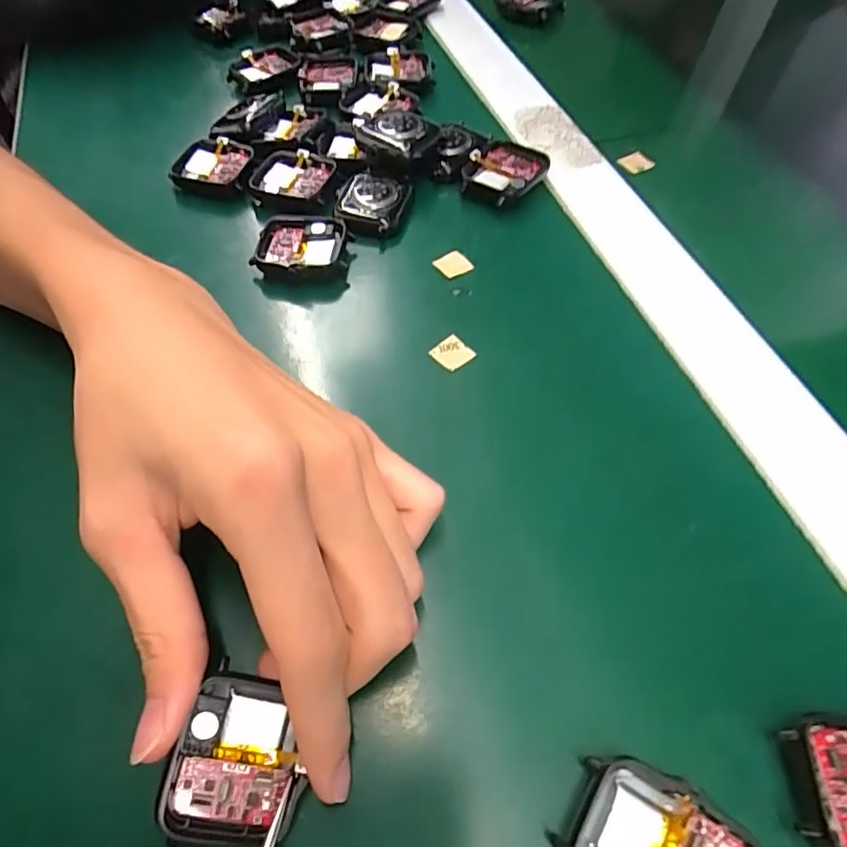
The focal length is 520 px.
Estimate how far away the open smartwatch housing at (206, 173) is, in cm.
30.0
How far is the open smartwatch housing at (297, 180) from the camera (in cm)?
28.8
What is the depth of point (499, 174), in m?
0.277
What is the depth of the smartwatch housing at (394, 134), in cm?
28.8
